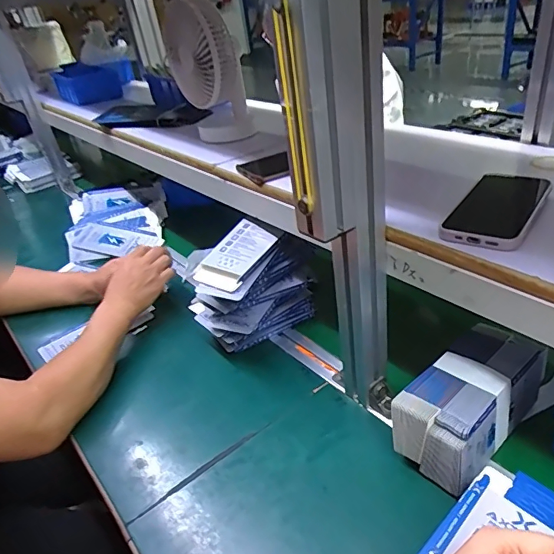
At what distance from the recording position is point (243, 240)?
673 mm

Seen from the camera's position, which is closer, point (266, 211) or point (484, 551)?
point (484, 551)

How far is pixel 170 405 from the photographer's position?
0.650 m

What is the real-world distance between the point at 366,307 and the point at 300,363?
0.182 meters

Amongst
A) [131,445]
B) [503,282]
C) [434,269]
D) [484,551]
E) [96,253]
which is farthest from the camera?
[96,253]

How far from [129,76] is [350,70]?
1201 millimetres

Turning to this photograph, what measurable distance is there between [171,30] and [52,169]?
0.940 meters

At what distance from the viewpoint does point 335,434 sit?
54.5cm

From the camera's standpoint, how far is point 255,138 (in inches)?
33.40

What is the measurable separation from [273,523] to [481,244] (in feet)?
1.124

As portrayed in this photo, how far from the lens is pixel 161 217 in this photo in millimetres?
1166

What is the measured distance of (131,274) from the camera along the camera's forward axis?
31.02 inches

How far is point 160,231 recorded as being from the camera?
108.1cm

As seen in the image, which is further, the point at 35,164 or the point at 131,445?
the point at 35,164

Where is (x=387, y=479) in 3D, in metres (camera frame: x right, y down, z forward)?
(0.120, 0.220, 0.482)

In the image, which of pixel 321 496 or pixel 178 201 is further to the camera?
pixel 178 201

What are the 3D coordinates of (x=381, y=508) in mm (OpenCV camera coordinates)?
(107, 239, 456)

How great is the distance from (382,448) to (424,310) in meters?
0.480

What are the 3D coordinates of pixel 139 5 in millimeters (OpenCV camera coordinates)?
(-331, -658, 1267)

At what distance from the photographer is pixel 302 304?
0.728 meters

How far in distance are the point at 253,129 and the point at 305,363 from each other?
0.423 metres

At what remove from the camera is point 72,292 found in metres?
0.880

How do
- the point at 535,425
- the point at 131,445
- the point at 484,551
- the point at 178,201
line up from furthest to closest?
the point at 178,201 → the point at 131,445 → the point at 535,425 → the point at 484,551
